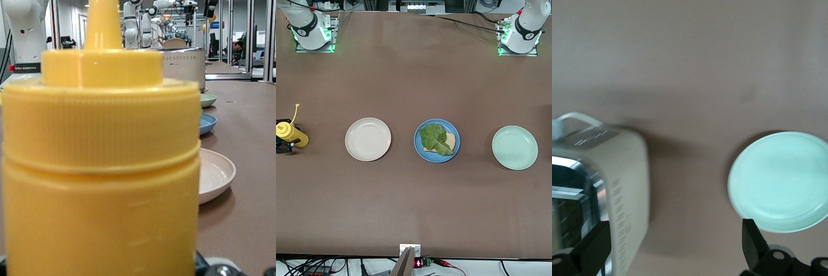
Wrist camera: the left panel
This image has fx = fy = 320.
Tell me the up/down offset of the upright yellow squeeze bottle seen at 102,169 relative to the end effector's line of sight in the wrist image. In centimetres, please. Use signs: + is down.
-5.8
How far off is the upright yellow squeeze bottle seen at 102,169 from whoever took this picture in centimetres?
7.7
